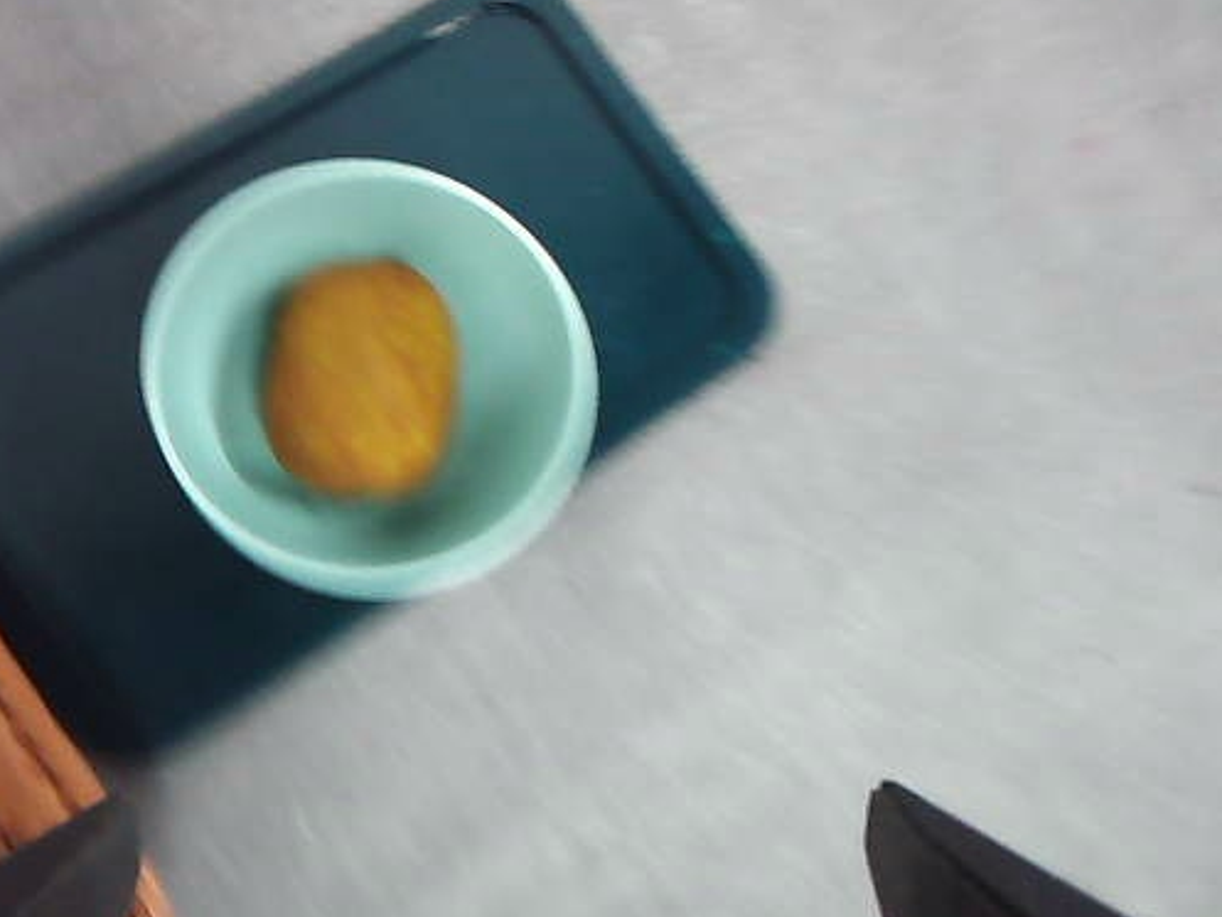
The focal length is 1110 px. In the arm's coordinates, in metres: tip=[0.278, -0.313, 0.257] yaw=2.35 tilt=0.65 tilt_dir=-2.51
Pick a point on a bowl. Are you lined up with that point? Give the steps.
Bowl: at (515, 463)
Going straight down, the gripper lands at: (429, 857)
Gap right in the image ≈ 0.021 m
Gap up in the image ≈ 0.111 m
Image right, in the arm's axes = (cos(yaw), sin(yaw)) = (cos(2.35), sin(2.35)) = (-0.703, 0.711)
Image up, in the arm's axes = (-sin(yaw), cos(yaw)) = (-0.711, -0.703)
Move = gap right × image right + gap up × image up = 0.021 × (-0.703, 0.711) + 0.111 × (-0.711, -0.703) = (-0.094, -0.063) m
Target = tip + move = (0.278, -0.313) + (-0.094, -0.063) = (0.184, -0.376) m
Distance to move = √((-0.094)² + (-0.063)²) = 0.113 m
Lined up (within 0.02 m)? 0.113 ≥ 0.02, so no
